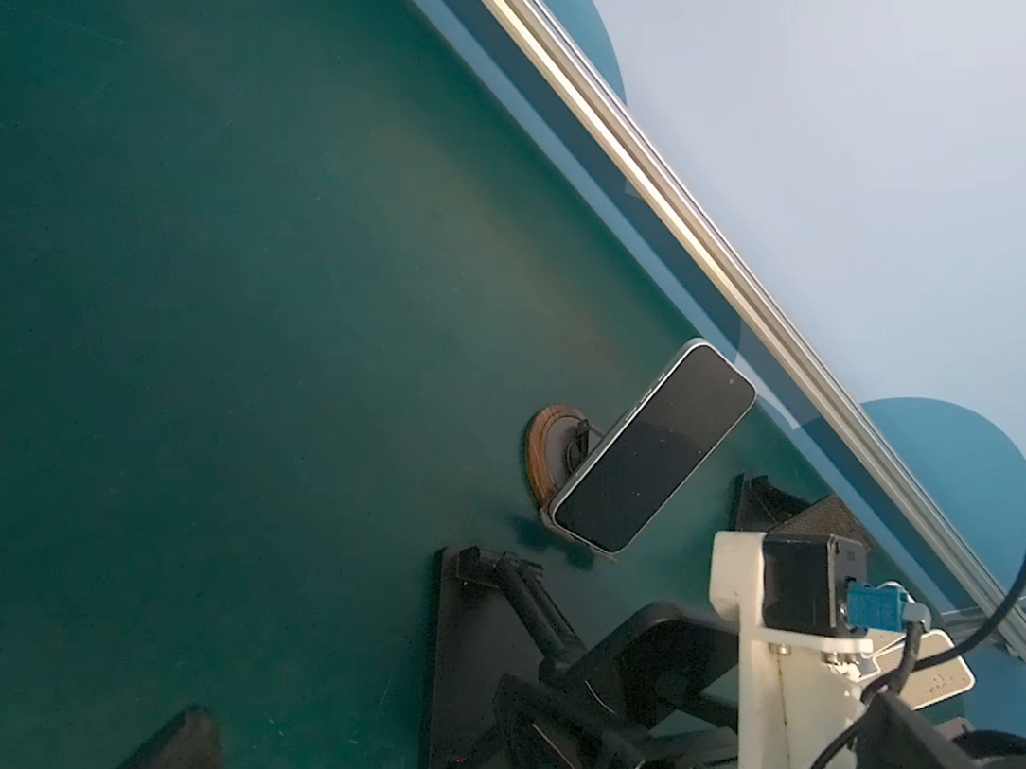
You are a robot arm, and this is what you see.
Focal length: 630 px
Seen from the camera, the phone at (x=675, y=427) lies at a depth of 39.6 cm.
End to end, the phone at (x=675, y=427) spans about 14.4 cm.
